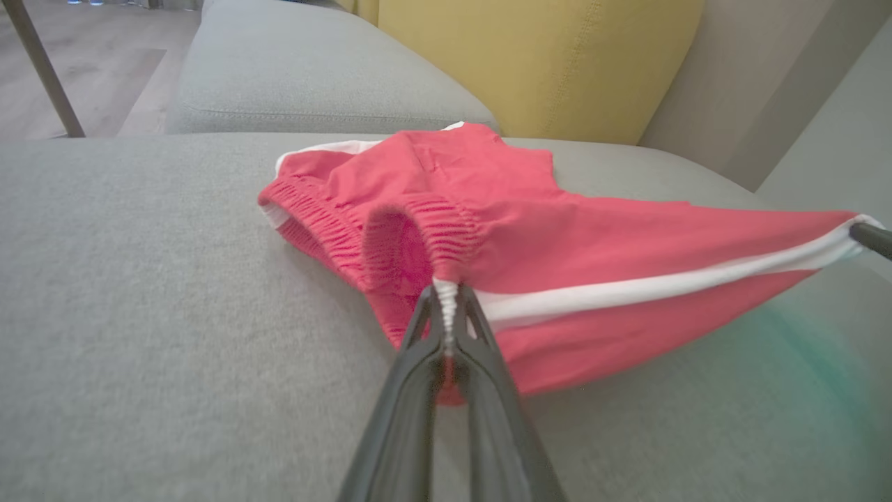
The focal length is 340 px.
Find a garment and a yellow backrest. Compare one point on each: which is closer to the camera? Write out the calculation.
Garment: pixel (608, 277), depth: about 13.9 cm
Yellow backrest: pixel (568, 63), depth: about 58.4 cm
Comparison: 13.9 < 58.4
Closer: garment
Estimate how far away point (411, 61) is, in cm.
79.5
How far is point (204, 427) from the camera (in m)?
0.128
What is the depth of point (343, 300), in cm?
18.4
